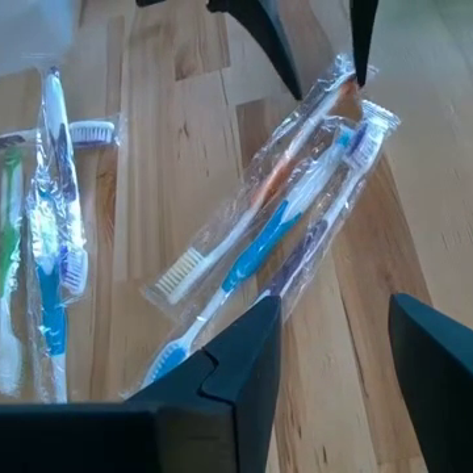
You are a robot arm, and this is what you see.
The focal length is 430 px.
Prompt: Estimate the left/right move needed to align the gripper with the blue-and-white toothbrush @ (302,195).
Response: Left 1.0 cm.

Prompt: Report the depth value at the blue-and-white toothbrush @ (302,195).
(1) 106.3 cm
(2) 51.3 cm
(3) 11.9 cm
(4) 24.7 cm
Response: (4) 24.7 cm

